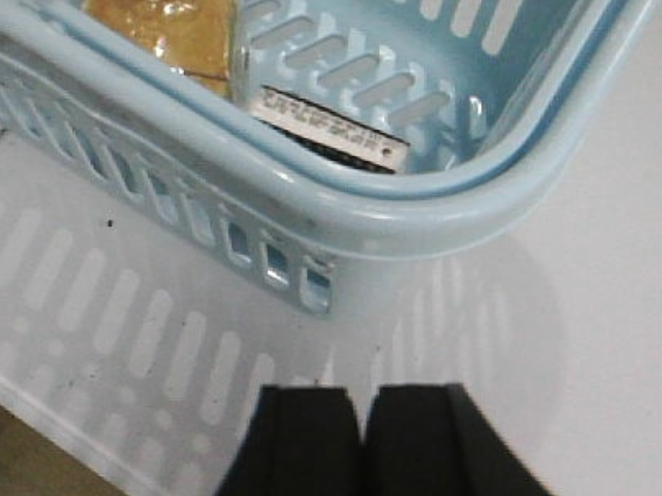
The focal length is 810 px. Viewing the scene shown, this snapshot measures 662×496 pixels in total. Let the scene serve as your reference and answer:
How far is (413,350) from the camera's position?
386 millimetres

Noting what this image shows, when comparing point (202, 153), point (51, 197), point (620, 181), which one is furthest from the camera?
point (620, 181)

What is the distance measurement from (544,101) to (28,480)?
3.475 feet

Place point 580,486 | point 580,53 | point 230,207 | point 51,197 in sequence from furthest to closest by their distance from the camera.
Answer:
point 51,197 > point 580,486 > point 230,207 > point 580,53

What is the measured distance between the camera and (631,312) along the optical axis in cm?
40.3

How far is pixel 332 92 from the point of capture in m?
0.434

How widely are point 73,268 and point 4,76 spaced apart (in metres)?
0.103

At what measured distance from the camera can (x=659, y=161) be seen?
440mm

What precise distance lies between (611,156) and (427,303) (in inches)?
5.42

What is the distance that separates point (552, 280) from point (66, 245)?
24.0cm

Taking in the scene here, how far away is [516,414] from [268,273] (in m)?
0.133

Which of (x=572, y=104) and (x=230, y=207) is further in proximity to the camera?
(x=230, y=207)

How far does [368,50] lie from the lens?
1.466 ft

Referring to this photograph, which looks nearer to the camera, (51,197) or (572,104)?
(572,104)

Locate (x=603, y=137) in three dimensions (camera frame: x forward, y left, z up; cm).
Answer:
(44.4, -15.1, 6.1)

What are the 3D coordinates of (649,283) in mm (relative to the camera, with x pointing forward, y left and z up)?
(410, -162, -18)

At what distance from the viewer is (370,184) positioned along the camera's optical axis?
0.204 meters

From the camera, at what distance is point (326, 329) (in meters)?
0.386

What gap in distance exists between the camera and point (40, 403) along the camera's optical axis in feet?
1.190

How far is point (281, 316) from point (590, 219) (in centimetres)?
17.0

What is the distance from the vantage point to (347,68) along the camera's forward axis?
1.448 feet

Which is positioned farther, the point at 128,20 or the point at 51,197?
the point at 51,197

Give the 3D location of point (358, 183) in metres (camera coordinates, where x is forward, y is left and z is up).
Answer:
(0.203, -0.007, 0.016)
